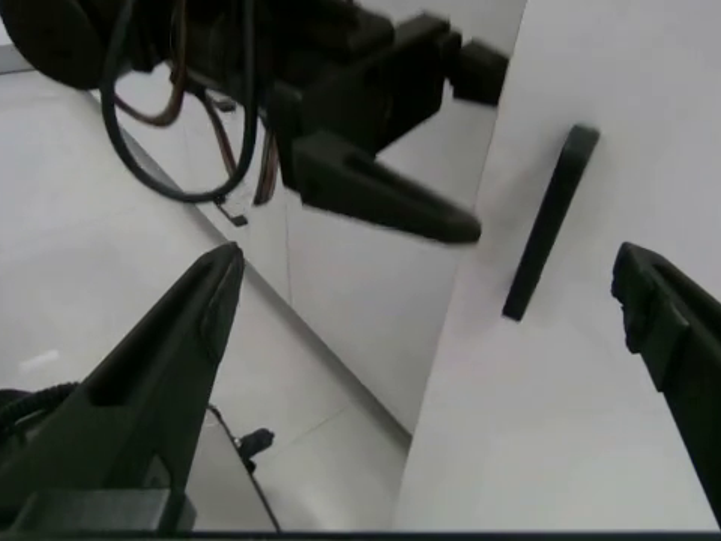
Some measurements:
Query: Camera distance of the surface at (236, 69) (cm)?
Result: 22.5 centimeters.
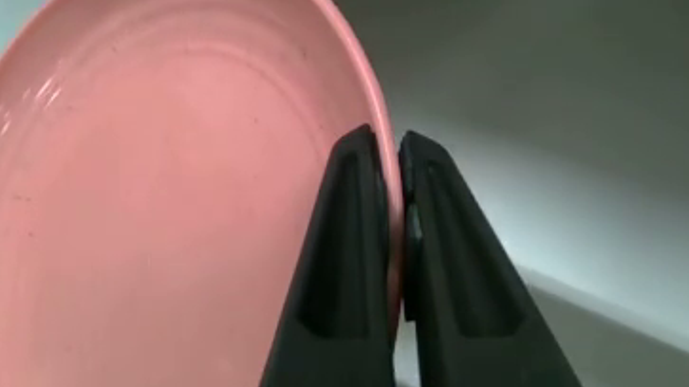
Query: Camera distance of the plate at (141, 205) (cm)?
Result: 16.7 centimeters.
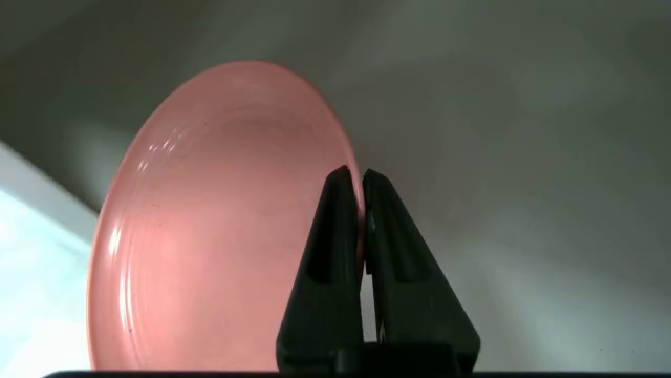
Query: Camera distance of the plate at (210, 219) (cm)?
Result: 17.3 centimeters.
